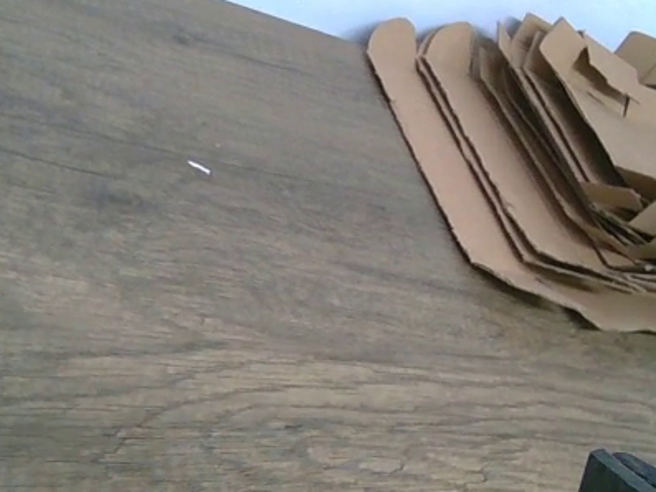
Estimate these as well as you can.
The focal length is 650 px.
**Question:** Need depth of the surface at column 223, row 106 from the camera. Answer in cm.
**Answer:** approx. 43.1 centimetres

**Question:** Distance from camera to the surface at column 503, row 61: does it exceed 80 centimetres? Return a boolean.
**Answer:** false

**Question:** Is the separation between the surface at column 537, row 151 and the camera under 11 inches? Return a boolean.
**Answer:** false

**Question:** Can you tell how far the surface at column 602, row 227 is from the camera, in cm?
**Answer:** approx. 49.2 centimetres

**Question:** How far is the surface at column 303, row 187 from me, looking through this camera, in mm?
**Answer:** approx. 406 millimetres

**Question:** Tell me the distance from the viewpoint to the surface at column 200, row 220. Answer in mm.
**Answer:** approx. 342 millimetres

